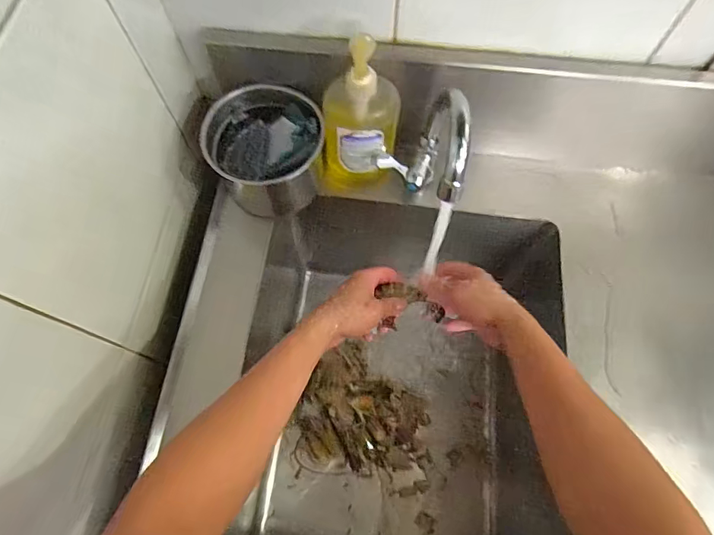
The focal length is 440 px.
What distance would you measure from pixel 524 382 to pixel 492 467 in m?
0.44

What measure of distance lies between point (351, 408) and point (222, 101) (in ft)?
1.87

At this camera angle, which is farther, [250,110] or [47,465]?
[250,110]

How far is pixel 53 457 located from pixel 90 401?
6.2cm

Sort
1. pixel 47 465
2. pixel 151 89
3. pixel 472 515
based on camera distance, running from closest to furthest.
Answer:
pixel 47 465 < pixel 151 89 < pixel 472 515

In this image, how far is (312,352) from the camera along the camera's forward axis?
0.46 metres

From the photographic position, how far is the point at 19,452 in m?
0.39

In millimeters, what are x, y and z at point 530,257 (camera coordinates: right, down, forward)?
(245, -15, 631)

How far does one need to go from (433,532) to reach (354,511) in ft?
0.46

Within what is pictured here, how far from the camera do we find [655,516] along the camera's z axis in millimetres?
296

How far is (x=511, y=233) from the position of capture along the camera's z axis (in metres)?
0.64

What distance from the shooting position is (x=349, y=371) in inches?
33.31

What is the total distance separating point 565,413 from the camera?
376mm

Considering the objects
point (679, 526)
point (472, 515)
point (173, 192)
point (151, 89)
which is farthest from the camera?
point (472, 515)

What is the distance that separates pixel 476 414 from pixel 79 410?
2.088ft

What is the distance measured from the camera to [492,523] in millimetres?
746

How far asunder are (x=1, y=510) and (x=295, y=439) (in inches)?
18.73

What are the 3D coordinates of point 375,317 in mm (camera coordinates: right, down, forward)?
(20, 55, 495)

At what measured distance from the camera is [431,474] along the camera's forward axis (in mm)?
796

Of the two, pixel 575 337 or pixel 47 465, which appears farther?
pixel 575 337

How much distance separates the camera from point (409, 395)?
0.84m

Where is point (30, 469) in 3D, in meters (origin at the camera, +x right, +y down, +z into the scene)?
(-0.303, 0.187, 0.408)
